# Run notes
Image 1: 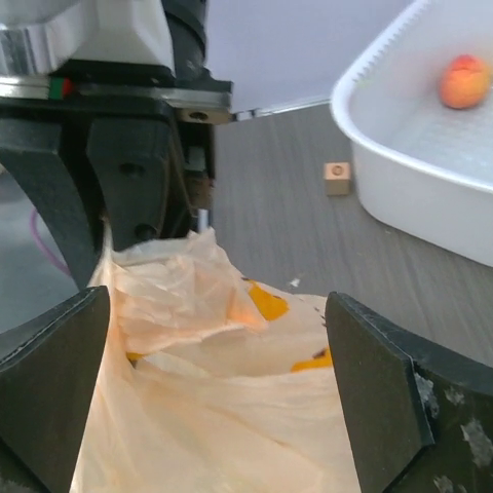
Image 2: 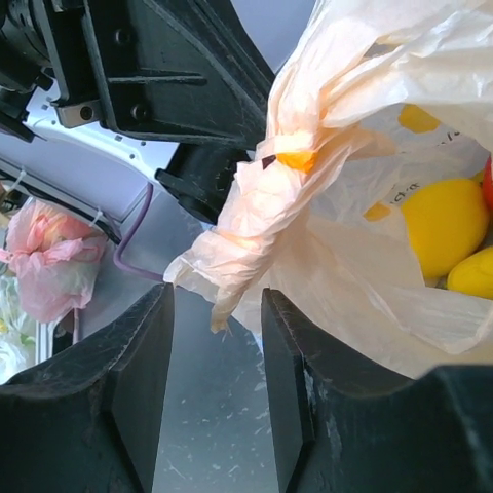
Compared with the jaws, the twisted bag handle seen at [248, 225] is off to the right.
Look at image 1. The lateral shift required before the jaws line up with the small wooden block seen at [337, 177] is 14.7 centimeters right.
